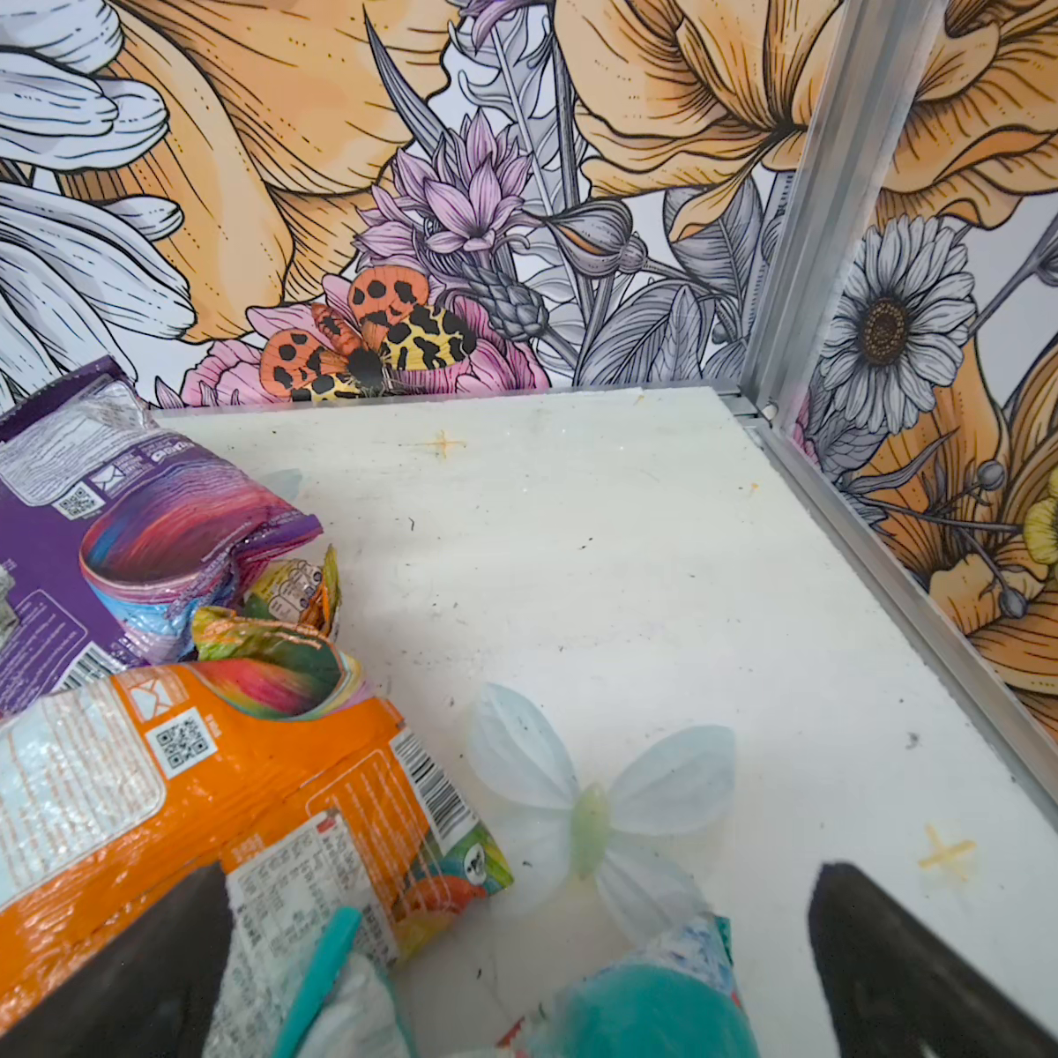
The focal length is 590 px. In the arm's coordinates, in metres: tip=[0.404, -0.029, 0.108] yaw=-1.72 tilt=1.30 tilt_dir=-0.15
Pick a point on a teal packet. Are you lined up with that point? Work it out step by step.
Teal packet: pixel (645, 1008)
Going straight down, the gripper lands at: (507, 1050)
Offset right in the picture: about 0.032 m
Offset up in the picture: about 0.001 m
Picture right, in the arm's axes = (cos(yaw), sin(yaw)) = (cos(-1.72), sin(-1.72)) = (-0.149, -0.989)
Picture up, in the arm's axes = (-sin(yaw), cos(yaw)) = (0.989, -0.149)
Move = offset right * picture right + offset up * picture up = 0.032 * (-0.149, -0.989) + 0.001 * (0.989, -0.149) = (-0.004, -0.032) m
Target = tip + move = (0.404, -0.029) + (-0.004, -0.032) = (0.400, -0.061) m
Length of the move = sqrt((-0.004)^2 + (-0.032)^2) = 0.032 m
Lined up (within 0.02 m)? 0.032 >= 0.02, so no
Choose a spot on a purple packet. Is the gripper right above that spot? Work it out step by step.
Purple packet: pixel (57, 550)
Going straight down, the gripper lands at: (507, 1050)
Offset right in the picture: about -0.149 m
Offset up in the picture: about 0.112 m
Picture right, in the arm's axes = (cos(yaw), sin(yaw)) = (cos(-1.72), sin(-1.72)) = (-0.149, -0.989)
Picture up, in the arm's axes = (-sin(yaw), cos(yaw)) = (0.989, -0.149)
Move = offset right * picture right + offset up * picture up = -0.149 * (-0.149, -0.989) + 0.112 * (0.989, -0.149) = (0.133, 0.131) m
Target = tip + move = (0.404, -0.029) + (0.133, 0.131) = (0.537, 0.102) m
Length of the move = sqrt(0.133^2 + 0.131^2) = 0.187 m
Lined up (within 0.02 m)? 0.187 >= 0.02, so no
